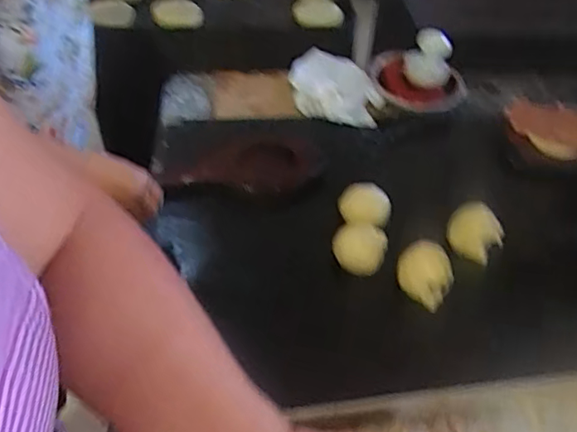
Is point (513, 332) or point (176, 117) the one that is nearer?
point (513, 332)

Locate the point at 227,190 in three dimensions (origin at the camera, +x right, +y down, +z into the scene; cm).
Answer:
(-10.0, -4.2, 91.2)

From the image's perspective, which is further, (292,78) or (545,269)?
(292,78)

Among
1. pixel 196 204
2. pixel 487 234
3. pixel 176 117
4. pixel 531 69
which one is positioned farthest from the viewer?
pixel 531 69

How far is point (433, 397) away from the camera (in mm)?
640

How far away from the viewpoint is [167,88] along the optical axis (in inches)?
44.93

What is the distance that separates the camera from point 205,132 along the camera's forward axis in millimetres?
1021

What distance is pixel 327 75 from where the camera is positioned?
112.2cm

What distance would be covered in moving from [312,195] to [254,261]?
14.9 cm

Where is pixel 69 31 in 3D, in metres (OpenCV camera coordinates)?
(-0.288, -0.242, 0.732)

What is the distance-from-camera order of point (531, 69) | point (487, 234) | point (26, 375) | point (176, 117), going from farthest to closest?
point (531, 69) → point (176, 117) → point (487, 234) → point (26, 375)

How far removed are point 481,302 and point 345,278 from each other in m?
0.256

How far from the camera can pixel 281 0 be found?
1.306m

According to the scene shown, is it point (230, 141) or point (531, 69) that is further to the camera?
point (531, 69)

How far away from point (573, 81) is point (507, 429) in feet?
2.771

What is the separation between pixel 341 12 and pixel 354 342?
29.05 inches

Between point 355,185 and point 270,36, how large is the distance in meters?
0.456

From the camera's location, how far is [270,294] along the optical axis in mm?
929

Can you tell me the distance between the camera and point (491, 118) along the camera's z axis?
3.395 ft

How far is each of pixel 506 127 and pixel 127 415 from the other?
90.3 centimetres

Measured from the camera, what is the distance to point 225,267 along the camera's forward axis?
91.8 centimetres

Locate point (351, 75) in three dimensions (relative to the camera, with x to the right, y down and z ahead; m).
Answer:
(0.128, -0.283, 1.109)

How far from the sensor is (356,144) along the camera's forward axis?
99.8cm
